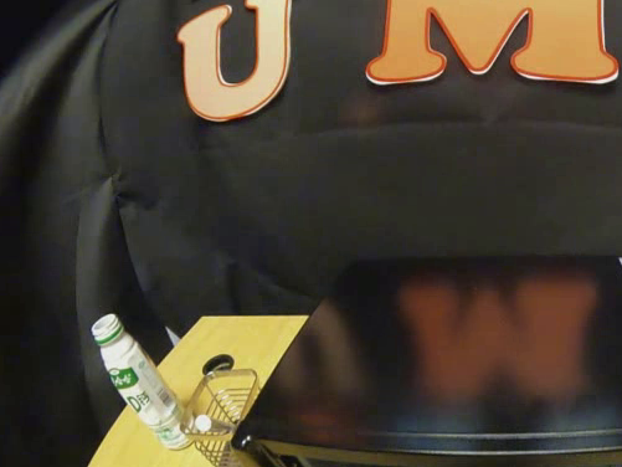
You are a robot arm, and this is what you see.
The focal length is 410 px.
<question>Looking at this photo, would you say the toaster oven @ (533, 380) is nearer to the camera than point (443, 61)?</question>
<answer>yes</answer>
